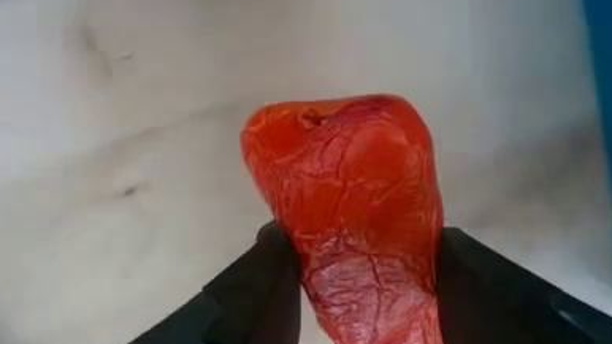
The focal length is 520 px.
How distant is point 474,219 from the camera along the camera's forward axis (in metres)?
0.173

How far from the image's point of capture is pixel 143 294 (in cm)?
16.9

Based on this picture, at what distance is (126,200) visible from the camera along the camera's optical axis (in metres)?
0.157

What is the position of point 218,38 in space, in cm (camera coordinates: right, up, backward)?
(-2.4, 3.7, -14.2)

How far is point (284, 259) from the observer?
9.0cm

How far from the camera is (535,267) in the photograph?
7.19 inches

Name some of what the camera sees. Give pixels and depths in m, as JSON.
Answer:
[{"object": "red chili", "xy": [354, 238], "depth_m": 0.100}]

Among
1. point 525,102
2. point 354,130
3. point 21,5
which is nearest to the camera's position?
point 354,130

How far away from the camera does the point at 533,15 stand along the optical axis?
0.150m

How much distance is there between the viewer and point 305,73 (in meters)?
0.149

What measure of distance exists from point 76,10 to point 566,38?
5.57 inches

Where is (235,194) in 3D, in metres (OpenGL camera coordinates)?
(-0.022, -0.007, -0.160)

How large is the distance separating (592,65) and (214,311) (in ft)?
0.474

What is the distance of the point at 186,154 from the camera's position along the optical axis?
15.3cm

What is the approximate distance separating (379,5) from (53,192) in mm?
110

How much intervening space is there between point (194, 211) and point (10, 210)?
0.053 metres

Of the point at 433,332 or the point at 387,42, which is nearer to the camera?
the point at 433,332

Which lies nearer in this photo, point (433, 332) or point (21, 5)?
point (433, 332)
